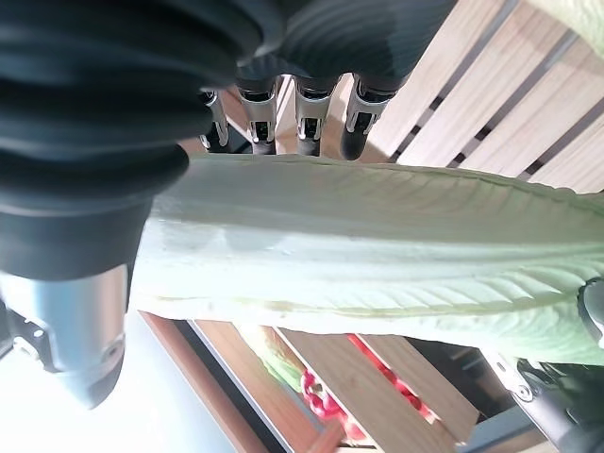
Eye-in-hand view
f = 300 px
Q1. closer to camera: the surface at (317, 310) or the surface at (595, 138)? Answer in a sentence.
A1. Measured from the camera, the closer of the surface at (317, 310) and the surface at (595, 138) is the surface at (317, 310).

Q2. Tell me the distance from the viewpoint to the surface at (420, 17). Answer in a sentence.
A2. The distance from the camera to the surface at (420, 17) is 74 mm.

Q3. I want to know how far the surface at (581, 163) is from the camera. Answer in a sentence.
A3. The image puts the surface at (581, 163) at a depth of 380 mm.

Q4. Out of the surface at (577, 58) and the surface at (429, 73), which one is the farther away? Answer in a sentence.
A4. Between the surface at (577, 58) and the surface at (429, 73), the more distant from the lens is the surface at (429, 73).

